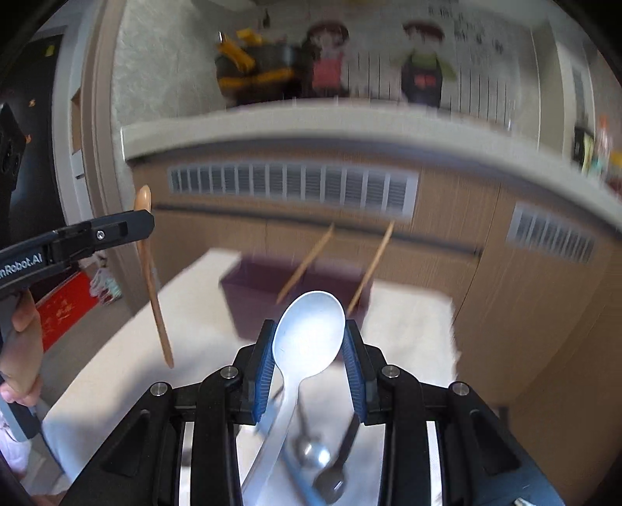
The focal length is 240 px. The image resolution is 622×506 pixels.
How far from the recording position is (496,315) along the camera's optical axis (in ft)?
1.301

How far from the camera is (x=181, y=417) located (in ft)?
0.209

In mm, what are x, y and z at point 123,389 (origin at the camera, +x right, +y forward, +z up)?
(-270, 230, -180)

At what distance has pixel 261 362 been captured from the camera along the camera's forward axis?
0.286 feet

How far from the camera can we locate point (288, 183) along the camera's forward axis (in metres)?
0.429

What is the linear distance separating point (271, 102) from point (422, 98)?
1.812 feet

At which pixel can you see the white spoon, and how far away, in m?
[307,341], 0.118 m

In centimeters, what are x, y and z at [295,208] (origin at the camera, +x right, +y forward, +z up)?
(-2.7, 44.9, 10.7)

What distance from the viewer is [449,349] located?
305 millimetres

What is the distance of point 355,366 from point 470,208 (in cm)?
37.8

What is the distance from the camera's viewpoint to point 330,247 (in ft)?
1.531

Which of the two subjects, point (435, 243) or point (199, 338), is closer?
point (199, 338)

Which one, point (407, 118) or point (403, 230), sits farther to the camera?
point (403, 230)

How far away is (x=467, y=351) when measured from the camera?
0.468m

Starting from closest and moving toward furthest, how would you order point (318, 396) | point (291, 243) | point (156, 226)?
point (318, 396) < point (291, 243) < point (156, 226)

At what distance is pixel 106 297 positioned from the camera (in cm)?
107.5

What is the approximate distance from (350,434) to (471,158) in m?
0.419

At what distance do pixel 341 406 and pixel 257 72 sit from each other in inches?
28.25

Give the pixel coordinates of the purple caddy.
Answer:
(248,288)
